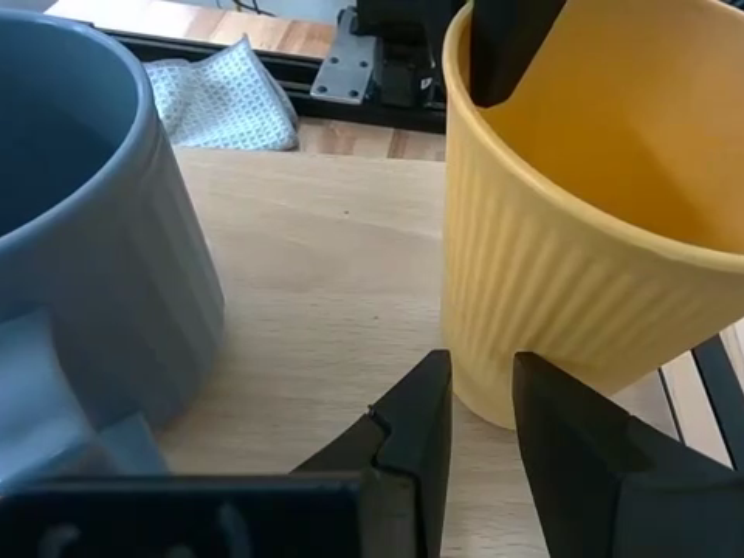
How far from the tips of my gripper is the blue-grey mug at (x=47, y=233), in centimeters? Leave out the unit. 8.4
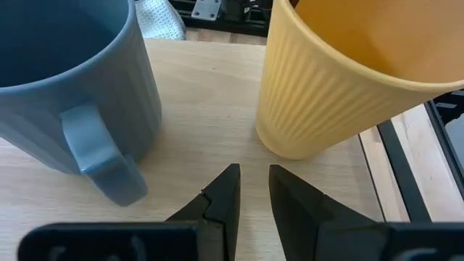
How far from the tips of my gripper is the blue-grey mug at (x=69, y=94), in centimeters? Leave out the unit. 8.1
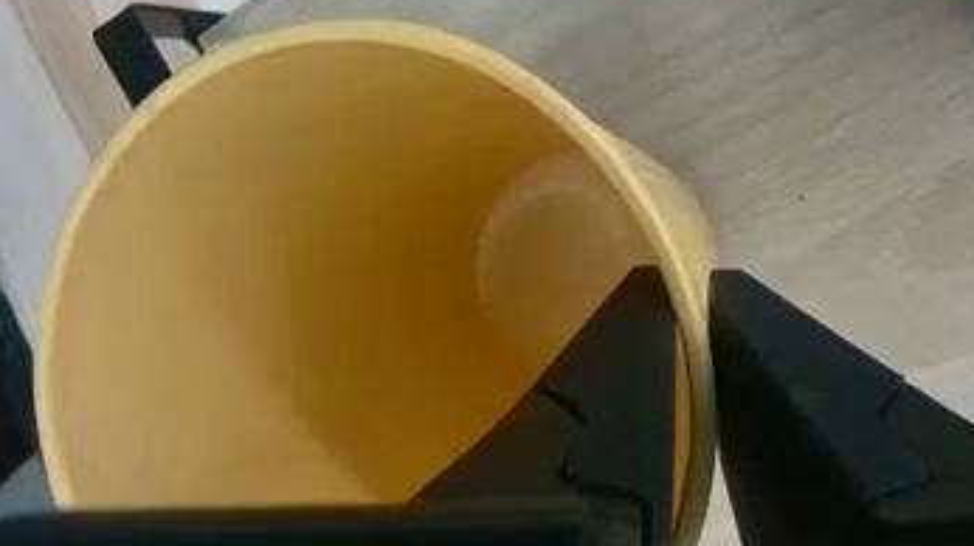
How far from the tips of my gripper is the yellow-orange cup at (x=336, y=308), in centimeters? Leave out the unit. 7.2
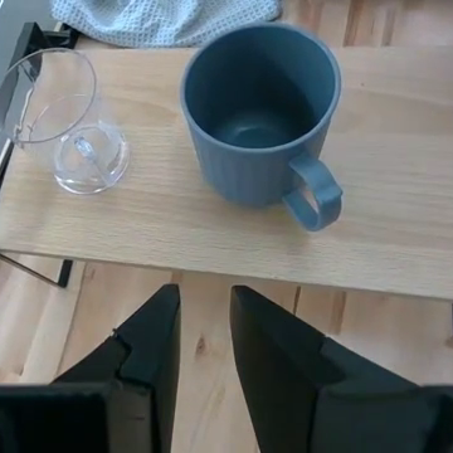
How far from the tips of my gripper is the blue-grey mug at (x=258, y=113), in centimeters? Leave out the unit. 22.2
